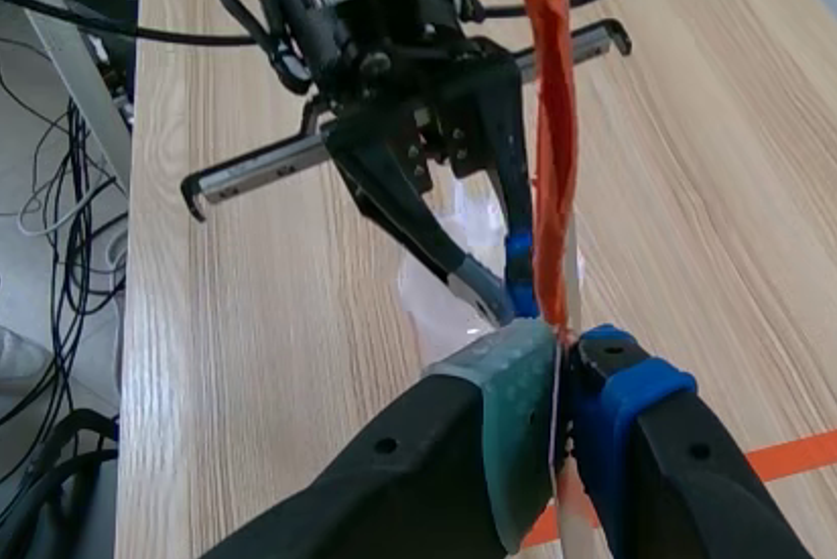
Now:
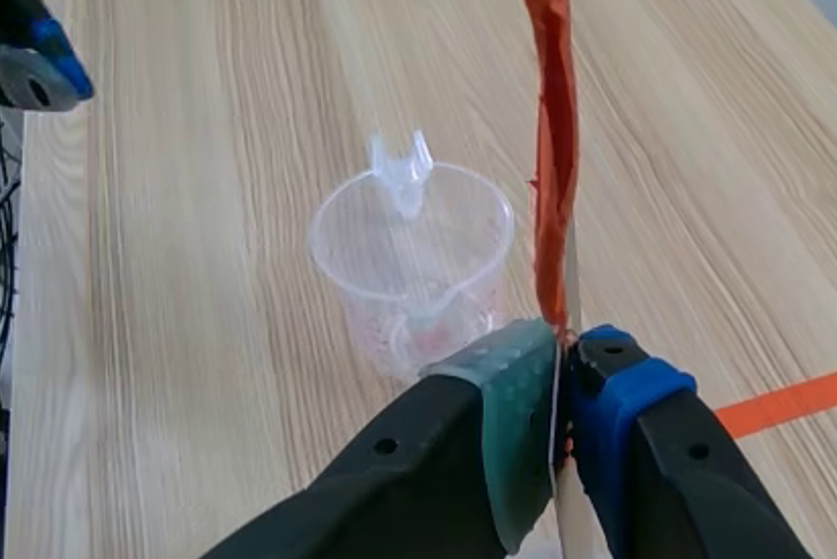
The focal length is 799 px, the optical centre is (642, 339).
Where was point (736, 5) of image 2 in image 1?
[792, 54]
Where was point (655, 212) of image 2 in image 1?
[709, 257]
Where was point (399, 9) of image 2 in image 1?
hidden
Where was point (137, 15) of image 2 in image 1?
[233, 51]
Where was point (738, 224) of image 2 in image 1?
[788, 271]
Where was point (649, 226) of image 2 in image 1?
[703, 270]
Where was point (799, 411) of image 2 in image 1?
out of view
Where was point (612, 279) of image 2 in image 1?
[667, 320]
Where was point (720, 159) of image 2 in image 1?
[772, 207]
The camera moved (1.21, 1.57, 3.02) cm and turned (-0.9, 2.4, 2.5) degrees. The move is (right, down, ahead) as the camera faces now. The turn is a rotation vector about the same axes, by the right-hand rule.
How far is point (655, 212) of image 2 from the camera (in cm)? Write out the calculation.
In image 1: (709, 257)
Lens distortion: small
Corrected for the turn = (709, 257) rotated by (0.9, -2.4, -2.5) degrees = (672, 242)
Parallax in y = 242 - 212 = 30 px
Pixels from centre = 242 - 339 = -97 px
Depth = (focal length · move down - pixels from centre · move ahead) / parallax = (799 · 1.57 - (-97) · 3.02) / 30 = (1254.43 - (-292.94)) / 30 = 1547.37 / 30 = 51.6 cm
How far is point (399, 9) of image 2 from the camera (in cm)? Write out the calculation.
In image 1: hidden, so can't triangulate
Depth ≈ 62.0 cm
